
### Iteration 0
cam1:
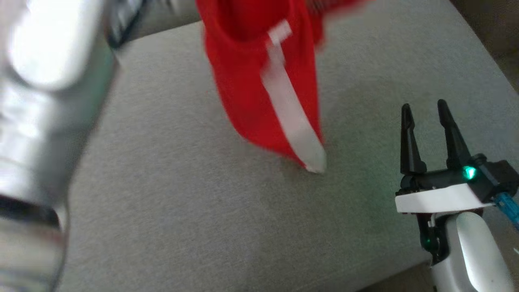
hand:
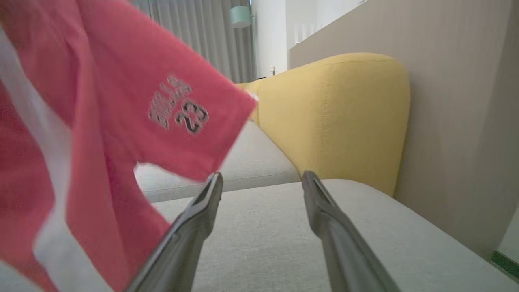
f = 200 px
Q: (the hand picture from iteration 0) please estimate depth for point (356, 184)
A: 51.1 centimetres

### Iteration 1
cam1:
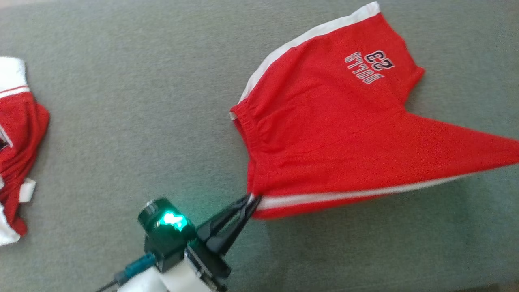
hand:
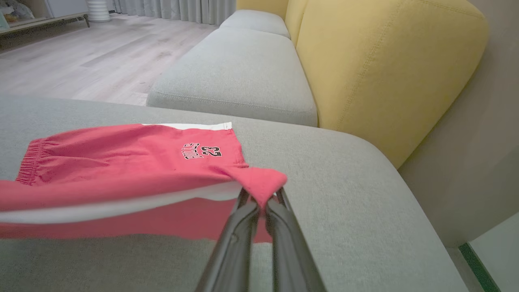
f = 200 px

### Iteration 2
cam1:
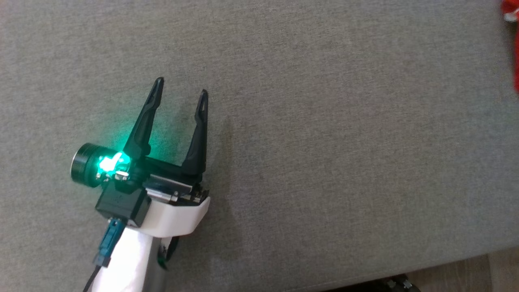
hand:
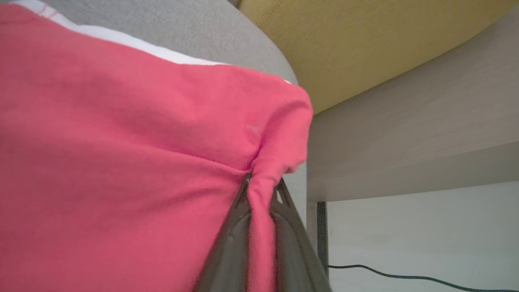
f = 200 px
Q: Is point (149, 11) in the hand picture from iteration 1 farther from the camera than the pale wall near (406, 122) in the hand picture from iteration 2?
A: yep
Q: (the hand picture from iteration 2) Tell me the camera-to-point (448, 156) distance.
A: 32.5 centimetres
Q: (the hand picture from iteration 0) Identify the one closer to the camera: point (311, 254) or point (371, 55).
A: point (311, 254)
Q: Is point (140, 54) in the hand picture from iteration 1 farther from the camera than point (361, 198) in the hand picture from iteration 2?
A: yep
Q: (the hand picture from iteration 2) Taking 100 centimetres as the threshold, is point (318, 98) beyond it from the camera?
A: nope
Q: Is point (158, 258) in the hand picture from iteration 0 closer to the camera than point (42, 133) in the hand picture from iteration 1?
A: yep
